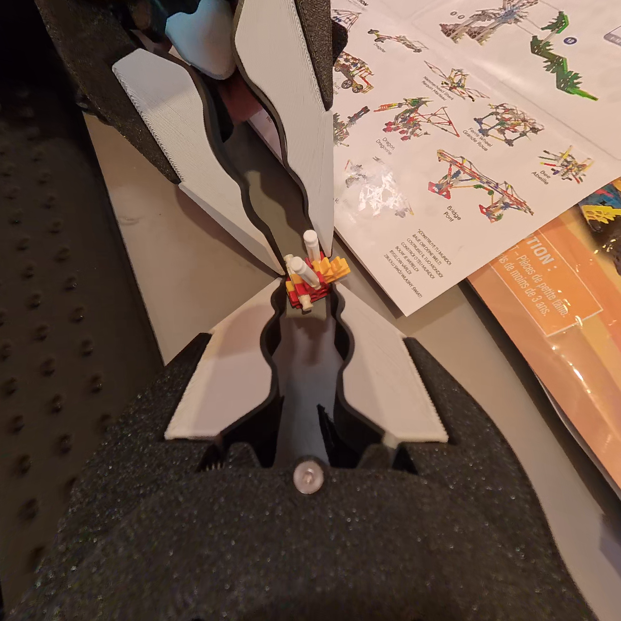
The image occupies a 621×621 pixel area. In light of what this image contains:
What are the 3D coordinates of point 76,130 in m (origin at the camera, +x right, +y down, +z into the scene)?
(-0.183, -0.141, 0.204)

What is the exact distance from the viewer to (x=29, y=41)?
0.711ft

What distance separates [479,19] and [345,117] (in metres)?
0.129

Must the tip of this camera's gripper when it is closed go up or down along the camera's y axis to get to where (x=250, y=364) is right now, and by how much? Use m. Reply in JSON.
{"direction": "down", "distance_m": 0.032}

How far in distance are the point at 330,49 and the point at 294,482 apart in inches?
5.44

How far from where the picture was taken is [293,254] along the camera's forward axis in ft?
0.550

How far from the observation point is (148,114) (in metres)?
0.100

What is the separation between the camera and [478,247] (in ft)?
0.450

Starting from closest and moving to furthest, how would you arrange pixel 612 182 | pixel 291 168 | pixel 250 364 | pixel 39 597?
1. pixel 39 597
2. pixel 250 364
3. pixel 291 168
4. pixel 612 182

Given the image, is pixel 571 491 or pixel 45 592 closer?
pixel 45 592

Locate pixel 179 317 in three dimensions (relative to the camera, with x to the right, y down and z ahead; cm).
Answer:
(-8.4, 0.4, 16.7)

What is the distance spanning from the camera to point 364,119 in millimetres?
168

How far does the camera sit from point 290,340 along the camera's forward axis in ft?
0.508

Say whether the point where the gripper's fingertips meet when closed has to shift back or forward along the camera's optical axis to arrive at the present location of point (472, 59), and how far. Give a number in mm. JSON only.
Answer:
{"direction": "forward", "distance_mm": 25}

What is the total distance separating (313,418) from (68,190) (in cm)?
22.5

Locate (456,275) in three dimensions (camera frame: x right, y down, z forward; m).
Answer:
(0.076, -0.019, 0.136)

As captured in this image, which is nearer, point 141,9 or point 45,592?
point 45,592

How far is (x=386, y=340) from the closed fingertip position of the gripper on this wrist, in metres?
0.071

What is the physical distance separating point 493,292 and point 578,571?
5.06 inches

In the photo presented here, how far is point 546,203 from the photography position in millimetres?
136

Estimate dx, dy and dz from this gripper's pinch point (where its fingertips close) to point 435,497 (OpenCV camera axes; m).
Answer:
(0.023, 0.050, -0.104)

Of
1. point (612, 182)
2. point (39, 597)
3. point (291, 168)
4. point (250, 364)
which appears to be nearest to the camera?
point (39, 597)

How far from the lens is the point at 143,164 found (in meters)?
0.201

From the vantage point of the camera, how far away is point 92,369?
0.145 metres

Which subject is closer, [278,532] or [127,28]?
[278,532]

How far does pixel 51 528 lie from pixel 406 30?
1.240ft

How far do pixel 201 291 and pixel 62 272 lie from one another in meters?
0.084
